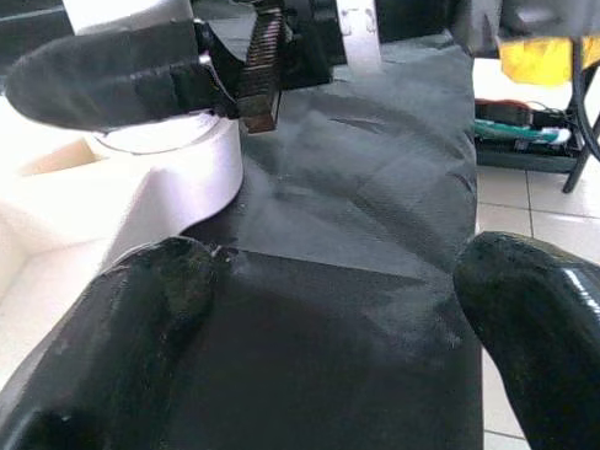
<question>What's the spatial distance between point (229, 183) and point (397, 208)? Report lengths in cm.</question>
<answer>Around 6.2 centimeters.</answer>
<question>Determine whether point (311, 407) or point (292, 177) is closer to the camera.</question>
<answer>Point (311, 407).</answer>
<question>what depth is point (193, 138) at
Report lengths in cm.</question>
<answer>Around 16.1 centimeters.</answer>
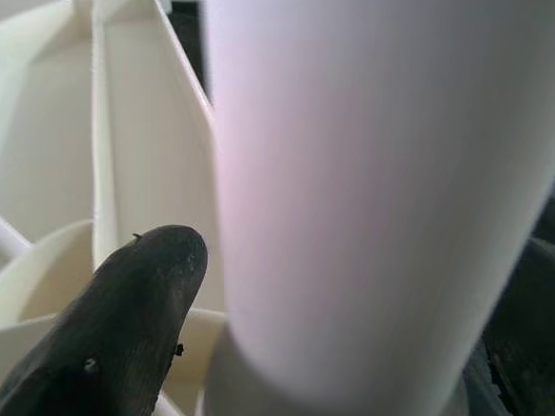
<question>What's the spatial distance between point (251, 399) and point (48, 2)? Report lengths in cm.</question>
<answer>Around 40.5 centimeters.</answer>
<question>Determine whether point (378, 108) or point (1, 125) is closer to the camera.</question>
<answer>Point (378, 108).</answer>
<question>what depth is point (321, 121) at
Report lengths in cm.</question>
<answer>Around 4.8 centimeters.</answer>
